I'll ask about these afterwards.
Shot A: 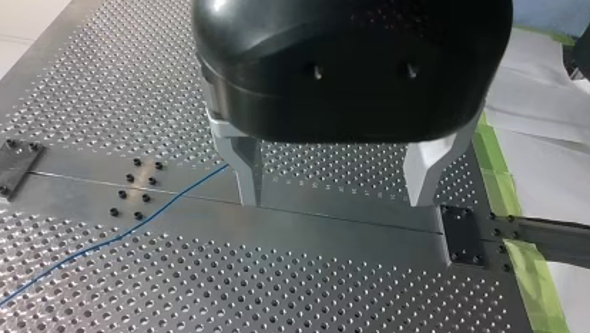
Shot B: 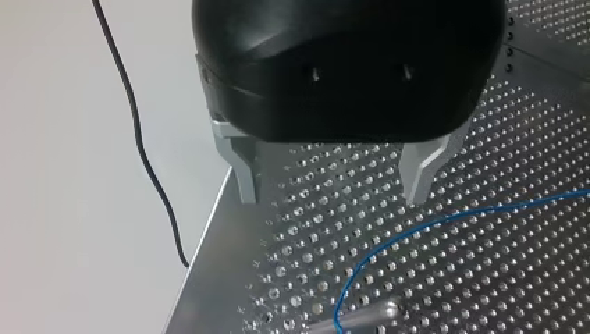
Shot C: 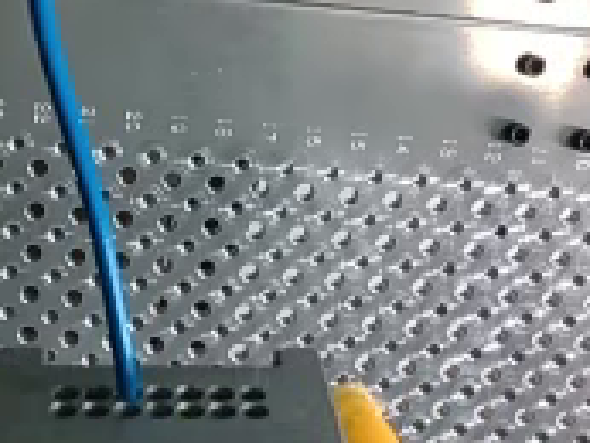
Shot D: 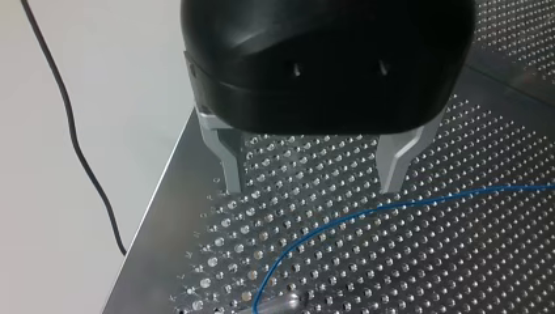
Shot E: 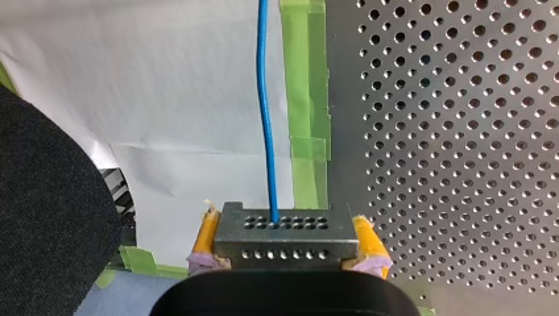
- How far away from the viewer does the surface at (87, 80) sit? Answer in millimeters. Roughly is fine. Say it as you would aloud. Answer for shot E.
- four hundred seventy-nine millimetres
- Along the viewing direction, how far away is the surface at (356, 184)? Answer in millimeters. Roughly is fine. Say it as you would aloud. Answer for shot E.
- four hundred eighteen millimetres
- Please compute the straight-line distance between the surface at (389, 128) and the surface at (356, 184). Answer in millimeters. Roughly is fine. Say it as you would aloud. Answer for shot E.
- seventy-four millimetres
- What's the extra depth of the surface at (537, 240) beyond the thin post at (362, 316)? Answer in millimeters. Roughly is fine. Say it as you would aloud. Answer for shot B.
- two hundred sixteen millimetres
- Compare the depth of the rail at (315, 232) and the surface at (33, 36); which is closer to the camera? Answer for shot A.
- the rail at (315, 232)
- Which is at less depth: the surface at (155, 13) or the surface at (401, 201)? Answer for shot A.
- the surface at (401, 201)
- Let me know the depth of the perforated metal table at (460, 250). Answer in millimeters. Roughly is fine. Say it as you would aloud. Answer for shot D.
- four hundred sixty-six millimetres
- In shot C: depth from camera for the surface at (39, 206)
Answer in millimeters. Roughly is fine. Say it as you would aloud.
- four hundred fifty-three millimetres
